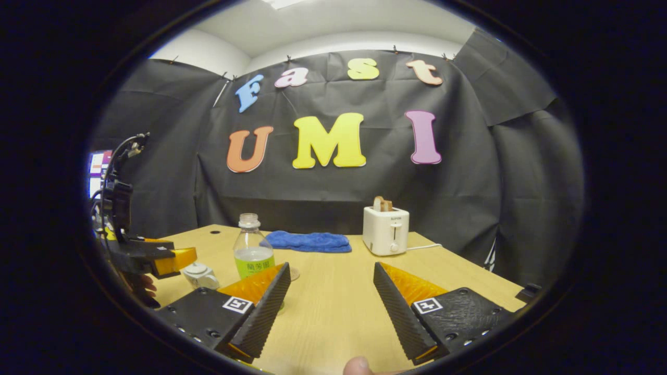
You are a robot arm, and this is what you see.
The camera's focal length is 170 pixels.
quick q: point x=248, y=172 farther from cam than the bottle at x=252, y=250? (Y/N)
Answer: Y
